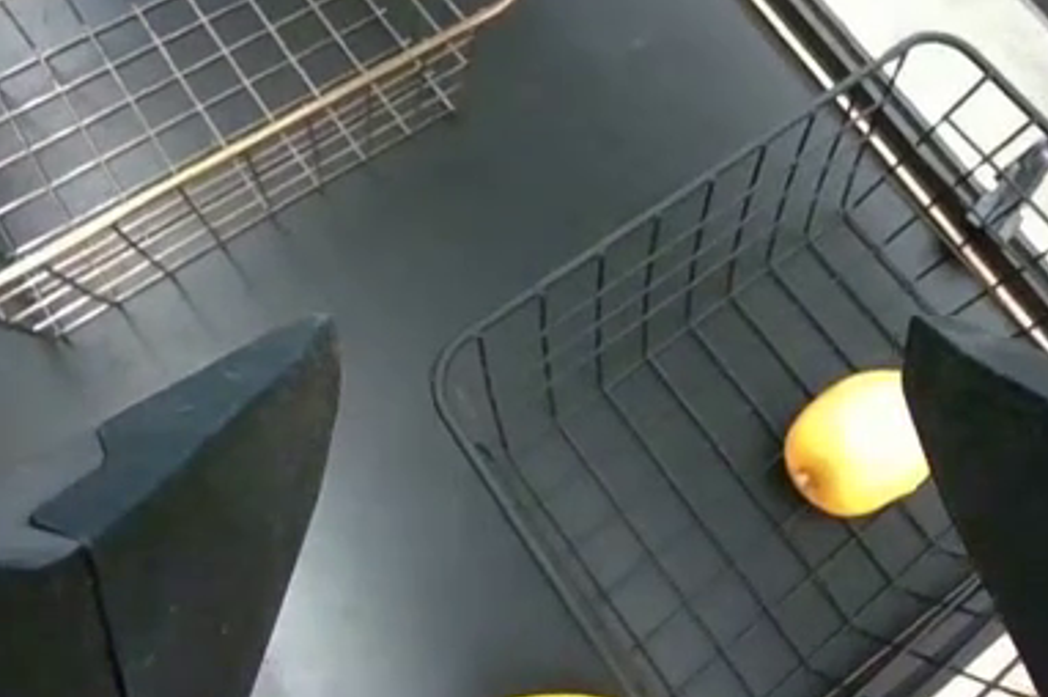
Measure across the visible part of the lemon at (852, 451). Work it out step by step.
Physical size ~ 5.7 cm
Endpoints: (833, 386), (871, 512)
Apparent size = sqrt((871 - 833)**2 + (512 - 386)**2) = 132 px
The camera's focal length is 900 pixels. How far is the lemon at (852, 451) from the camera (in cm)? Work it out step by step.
Distance = focal length * physical size / apparent size = 900 * 5.7 / 132 = 38.9 cm
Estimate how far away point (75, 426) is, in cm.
43.0
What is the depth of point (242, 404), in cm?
8.1
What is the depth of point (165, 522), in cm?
6.7
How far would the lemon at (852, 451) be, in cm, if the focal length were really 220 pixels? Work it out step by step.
Distance = focal length * physical size / apparent size = 220 * 5.7 / 132 = 9.5 cm
